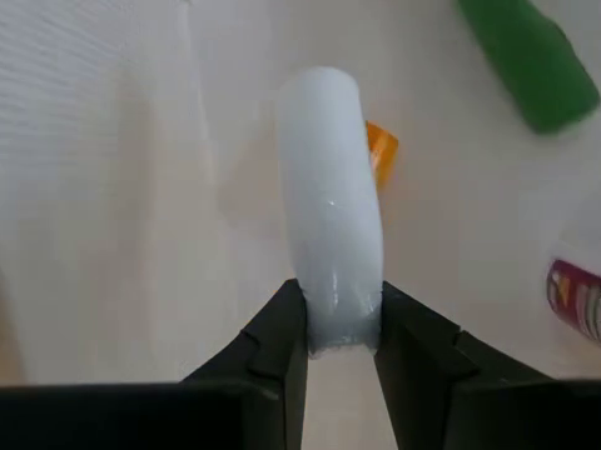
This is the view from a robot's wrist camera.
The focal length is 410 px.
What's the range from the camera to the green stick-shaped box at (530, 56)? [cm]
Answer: I'd estimate 22.4 centimetres.
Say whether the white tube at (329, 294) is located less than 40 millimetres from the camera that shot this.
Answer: No
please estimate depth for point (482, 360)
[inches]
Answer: Roughly 2.5 inches from the viewpoint.
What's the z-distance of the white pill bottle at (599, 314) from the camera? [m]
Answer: It's about 0.202 metres away.
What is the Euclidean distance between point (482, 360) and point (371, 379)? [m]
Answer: They're about 0.227 metres apart.
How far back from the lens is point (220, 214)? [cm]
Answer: I'd say 26.5 centimetres.
